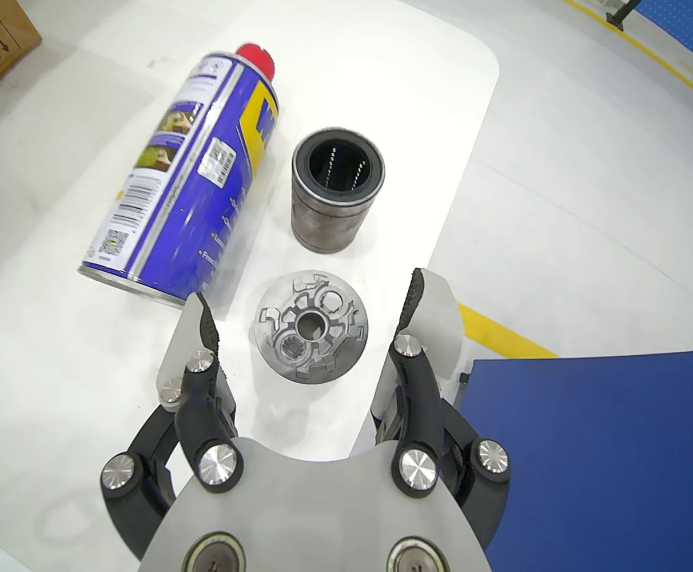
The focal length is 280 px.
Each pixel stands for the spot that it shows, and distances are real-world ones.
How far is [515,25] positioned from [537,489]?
2.09 metres

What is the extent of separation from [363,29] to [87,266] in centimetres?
33.6

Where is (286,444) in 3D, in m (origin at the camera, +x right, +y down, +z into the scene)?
(-0.040, 0.102, 0.174)

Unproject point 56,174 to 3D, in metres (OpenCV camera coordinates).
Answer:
(-0.222, -0.085, 0.184)

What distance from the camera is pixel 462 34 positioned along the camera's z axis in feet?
1.00

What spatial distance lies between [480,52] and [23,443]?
528 mm

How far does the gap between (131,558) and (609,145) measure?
2001mm

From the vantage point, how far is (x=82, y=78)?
20.5 cm

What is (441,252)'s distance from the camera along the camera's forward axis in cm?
105.0

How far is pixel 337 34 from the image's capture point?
26.8 cm

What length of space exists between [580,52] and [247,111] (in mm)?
2255

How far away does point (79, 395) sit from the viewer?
157 mm

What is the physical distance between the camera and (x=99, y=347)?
6.51 inches

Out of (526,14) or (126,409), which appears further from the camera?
(526,14)

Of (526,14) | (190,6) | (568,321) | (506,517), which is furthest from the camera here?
(526,14)

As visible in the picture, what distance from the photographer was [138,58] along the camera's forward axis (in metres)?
0.22

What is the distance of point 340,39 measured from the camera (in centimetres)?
26.7

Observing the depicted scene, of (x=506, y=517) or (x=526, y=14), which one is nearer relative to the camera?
(x=506, y=517)

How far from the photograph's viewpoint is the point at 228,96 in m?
0.15

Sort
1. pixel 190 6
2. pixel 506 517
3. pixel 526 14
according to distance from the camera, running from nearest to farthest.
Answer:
pixel 190 6 → pixel 506 517 → pixel 526 14

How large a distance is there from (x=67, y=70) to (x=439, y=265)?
101.8cm

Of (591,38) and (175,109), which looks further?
(591,38)

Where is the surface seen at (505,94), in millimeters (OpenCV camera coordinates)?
(732, -884, 1261)
